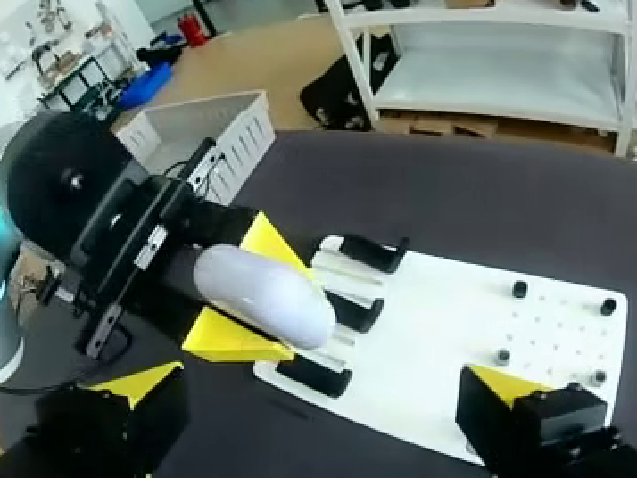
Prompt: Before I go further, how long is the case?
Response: about 0.058 metres

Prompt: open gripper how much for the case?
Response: about 0.025 metres

